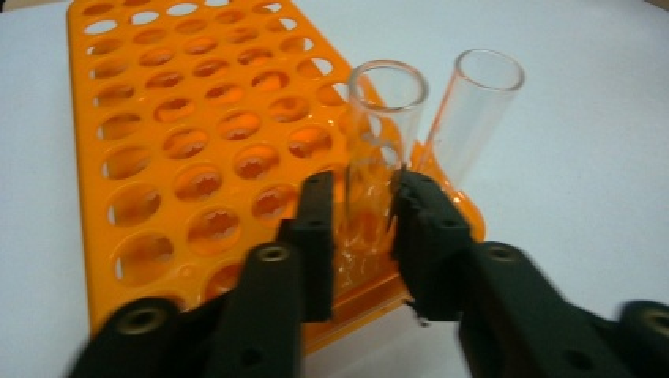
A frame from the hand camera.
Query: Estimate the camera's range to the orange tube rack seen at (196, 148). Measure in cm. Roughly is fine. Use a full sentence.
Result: The distance from the camera to the orange tube rack seen at (196, 148) is 14 cm.
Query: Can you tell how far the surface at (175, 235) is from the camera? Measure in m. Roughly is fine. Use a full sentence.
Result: Measured from the camera, the surface at (175, 235) is 0.11 m away.
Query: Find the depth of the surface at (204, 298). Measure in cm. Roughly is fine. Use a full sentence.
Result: In camera coordinates, the surface at (204, 298) has a depth of 9 cm.
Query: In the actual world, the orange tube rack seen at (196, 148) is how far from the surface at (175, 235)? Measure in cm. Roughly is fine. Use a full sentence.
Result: The orange tube rack seen at (196, 148) and the surface at (175, 235) sit about 4 cm from each other.
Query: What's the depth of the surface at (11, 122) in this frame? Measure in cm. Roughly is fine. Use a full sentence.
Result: The distance between the lens and the surface at (11, 122) is 21 cm.
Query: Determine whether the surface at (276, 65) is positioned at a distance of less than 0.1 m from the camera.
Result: No
